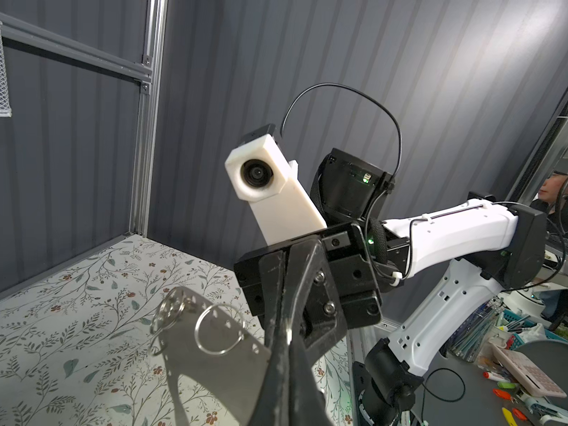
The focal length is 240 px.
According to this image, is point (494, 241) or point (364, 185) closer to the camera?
point (364, 185)

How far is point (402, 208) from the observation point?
66.6 centimetres

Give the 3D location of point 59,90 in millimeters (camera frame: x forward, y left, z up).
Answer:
(486, 452, 230)

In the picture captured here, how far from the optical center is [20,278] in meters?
0.528

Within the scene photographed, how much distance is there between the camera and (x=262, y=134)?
15.5 centimetres

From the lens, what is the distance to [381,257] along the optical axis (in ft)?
0.868

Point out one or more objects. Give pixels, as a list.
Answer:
- split ring (219,330)

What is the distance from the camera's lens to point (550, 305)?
0.970 meters

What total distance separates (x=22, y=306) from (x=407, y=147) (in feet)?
2.963

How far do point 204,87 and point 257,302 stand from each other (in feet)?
2.130

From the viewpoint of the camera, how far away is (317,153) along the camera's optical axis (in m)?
0.664

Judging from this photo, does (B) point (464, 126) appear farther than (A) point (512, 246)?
Yes

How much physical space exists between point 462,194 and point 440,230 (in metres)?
0.430

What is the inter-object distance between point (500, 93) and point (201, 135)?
2.536ft

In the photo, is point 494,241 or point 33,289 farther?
point 33,289

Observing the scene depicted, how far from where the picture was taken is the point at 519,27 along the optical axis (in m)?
0.516

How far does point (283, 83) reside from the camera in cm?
63.2

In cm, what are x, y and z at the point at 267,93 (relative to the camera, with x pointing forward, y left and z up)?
(64.6, 4.4, 30.1)
